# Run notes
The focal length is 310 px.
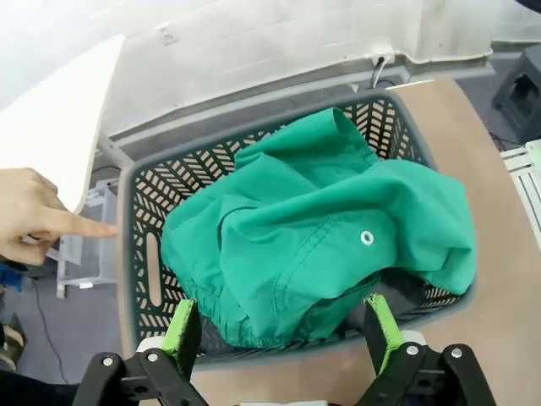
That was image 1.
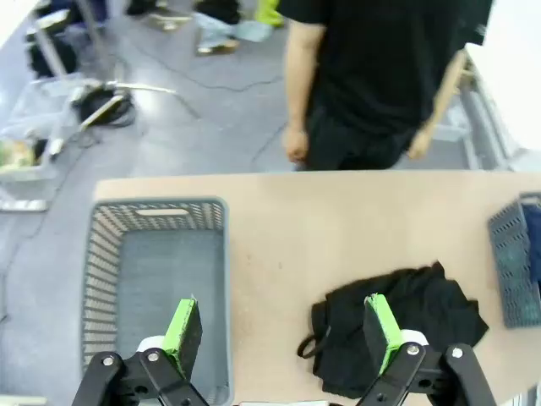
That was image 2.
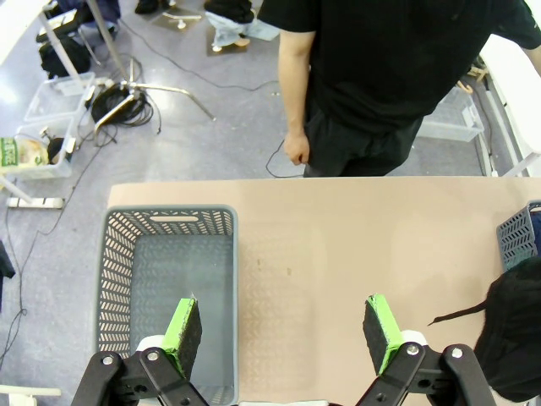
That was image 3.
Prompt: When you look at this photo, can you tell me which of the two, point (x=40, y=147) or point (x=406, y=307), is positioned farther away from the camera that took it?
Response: Point (x=40, y=147)

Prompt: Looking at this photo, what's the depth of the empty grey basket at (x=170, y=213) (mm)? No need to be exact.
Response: Roughly 474mm

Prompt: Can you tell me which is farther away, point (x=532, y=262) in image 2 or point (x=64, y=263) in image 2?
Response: Point (x=64, y=263) in image 2

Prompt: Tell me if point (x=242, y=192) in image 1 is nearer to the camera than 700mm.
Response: Yes

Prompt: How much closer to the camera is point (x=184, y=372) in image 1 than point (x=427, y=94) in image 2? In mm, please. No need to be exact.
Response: 510mm

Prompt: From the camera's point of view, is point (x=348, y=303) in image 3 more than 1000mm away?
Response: No

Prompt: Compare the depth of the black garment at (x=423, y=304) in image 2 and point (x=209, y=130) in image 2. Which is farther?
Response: Point (x=209, y=130) in image 2

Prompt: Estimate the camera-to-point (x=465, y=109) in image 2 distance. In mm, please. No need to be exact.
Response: Roughly 1964mm

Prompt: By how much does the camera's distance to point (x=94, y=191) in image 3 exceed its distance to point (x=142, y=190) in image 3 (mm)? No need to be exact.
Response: Roughly 921mm

